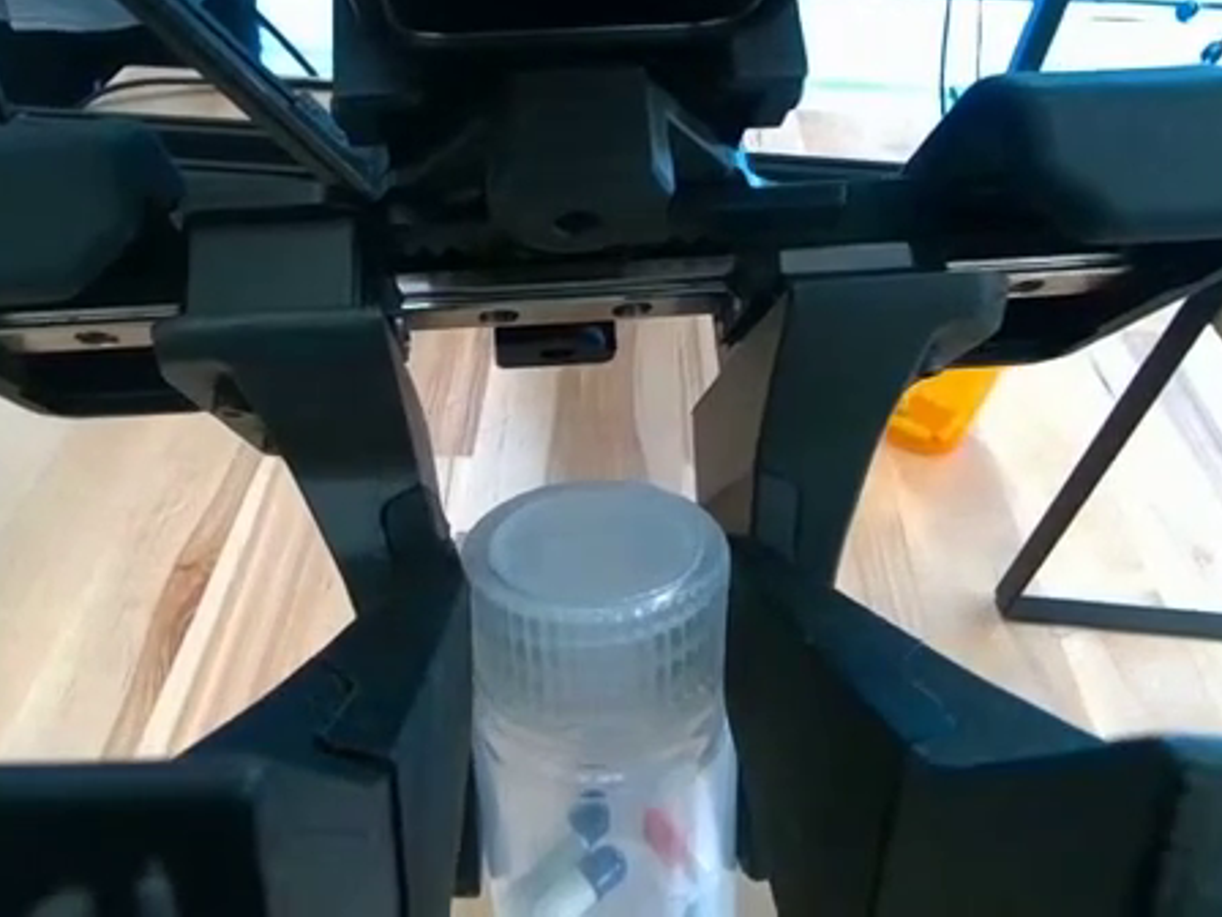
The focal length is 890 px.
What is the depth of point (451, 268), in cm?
12.3
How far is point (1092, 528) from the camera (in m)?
0.352
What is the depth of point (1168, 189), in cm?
10.1
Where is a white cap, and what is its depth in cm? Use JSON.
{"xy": [593, 558], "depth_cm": 10.3}
